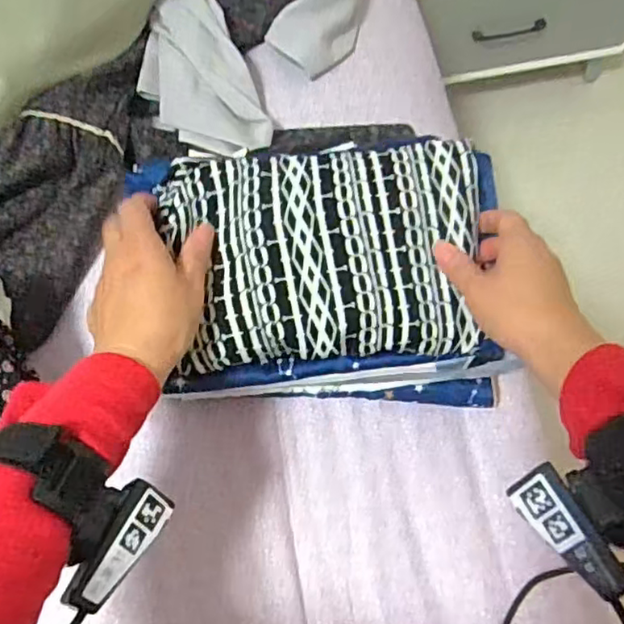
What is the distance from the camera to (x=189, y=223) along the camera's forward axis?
1.409ft

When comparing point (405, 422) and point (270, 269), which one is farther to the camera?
point (405, 422)

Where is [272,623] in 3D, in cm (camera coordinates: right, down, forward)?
(-3.0, 23.1, 46.8)

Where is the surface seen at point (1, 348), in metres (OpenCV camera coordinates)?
(-0.221, 0.026, 0.447)

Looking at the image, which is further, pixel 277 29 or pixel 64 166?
pixel 277 29

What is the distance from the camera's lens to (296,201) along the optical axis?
43.2 centimetres

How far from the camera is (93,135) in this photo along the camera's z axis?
56.2cm

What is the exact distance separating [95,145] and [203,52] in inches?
5.61

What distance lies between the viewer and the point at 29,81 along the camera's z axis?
541 millimetres

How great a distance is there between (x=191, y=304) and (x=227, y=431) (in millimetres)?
168

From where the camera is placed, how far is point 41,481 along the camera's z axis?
297 mm

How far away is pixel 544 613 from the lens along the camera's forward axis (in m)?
0.468

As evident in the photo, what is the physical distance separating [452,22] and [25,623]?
1076mm

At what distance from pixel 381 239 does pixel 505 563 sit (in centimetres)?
27.1

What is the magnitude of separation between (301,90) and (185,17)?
0.431 feet

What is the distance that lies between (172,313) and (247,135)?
0.277 meters

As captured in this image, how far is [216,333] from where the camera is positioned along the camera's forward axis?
0.418 metres

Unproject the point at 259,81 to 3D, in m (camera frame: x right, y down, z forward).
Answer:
(-0.055, -0.241, 0.657)

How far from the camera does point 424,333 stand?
43.4 cm

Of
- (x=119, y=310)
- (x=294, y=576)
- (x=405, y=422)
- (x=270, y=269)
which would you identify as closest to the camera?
(x=119, y=310)

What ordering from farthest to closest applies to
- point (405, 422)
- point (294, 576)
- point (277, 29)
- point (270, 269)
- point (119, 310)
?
point (277, 29) > point (405, 422) > point (294, 576) > point (270, 269) > point (119, 310)

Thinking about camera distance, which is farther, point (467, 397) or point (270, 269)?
point (467, 397)

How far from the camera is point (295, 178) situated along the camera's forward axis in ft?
1.445
